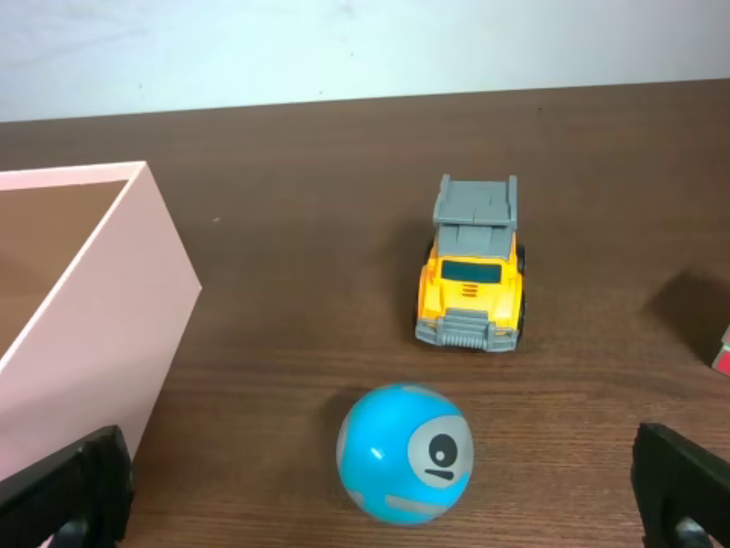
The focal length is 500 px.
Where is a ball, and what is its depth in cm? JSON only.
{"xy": [403, 454], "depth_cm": 19.7}
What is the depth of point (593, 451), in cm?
24.2
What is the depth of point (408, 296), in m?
0.336
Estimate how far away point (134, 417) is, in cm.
26.4
